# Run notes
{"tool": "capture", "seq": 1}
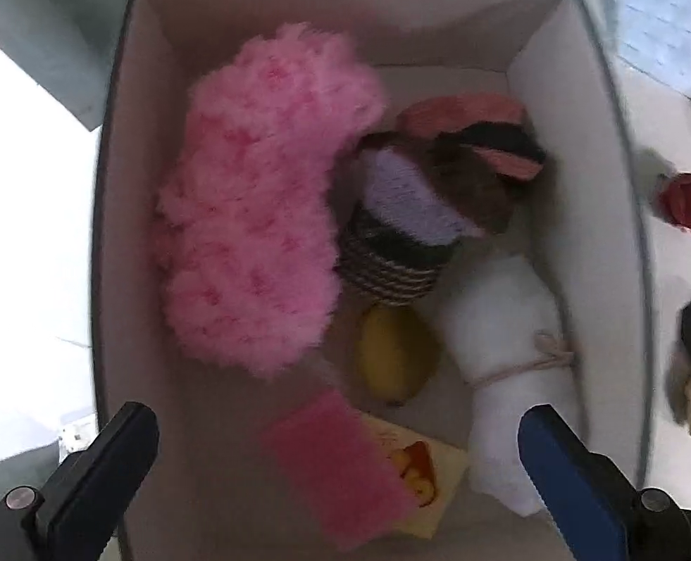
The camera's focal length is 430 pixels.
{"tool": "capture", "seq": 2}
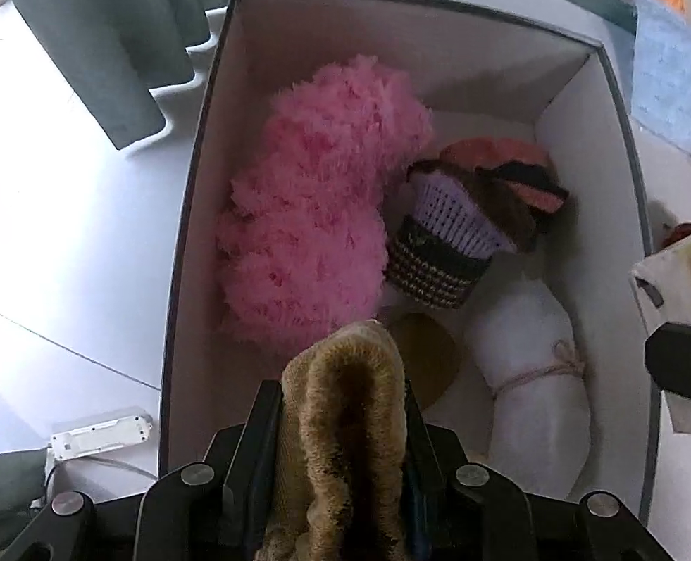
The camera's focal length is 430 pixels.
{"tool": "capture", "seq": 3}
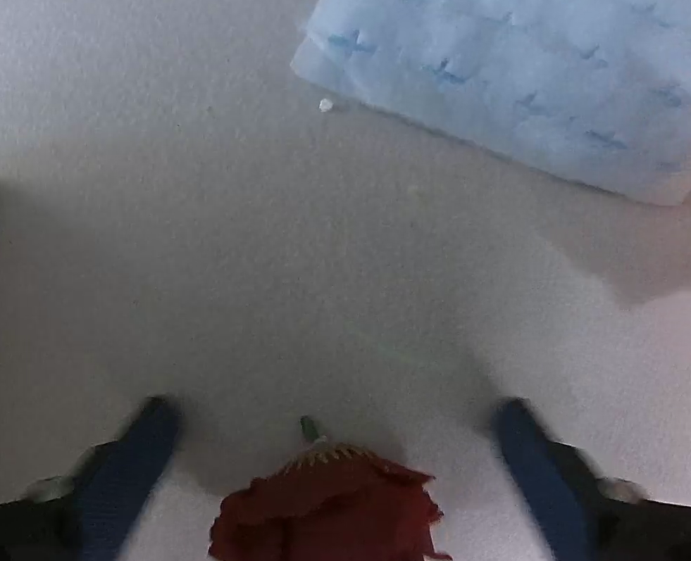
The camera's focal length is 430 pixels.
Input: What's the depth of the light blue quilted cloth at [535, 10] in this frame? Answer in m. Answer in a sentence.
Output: The light blue quilted cloth at [535, 10] has a depth from the camera of 0.092 metres.
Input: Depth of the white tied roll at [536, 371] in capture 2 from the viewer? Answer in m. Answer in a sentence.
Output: The white tied roll at [536, 371] in capture 2 appears at a camera distance of 0.190 metres.
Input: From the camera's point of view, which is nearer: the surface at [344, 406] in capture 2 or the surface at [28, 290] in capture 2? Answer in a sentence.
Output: Between the surface at [344, 406] in capture 2 and the surface at [28, 290] in capture 2, the lens is nearest to the surface at [344, 406] in capture 2.
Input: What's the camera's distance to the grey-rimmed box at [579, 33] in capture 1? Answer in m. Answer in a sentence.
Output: The camera depth at the grey-rimmed box at [579, 33] in capture 1 is 0.156 metres.
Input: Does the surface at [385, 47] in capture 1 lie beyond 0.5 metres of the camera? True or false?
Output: False.
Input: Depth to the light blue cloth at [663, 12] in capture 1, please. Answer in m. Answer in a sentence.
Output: The distance between the lens and the light blue cloth at [663, 12] in capture 1 is 0.234 metres.
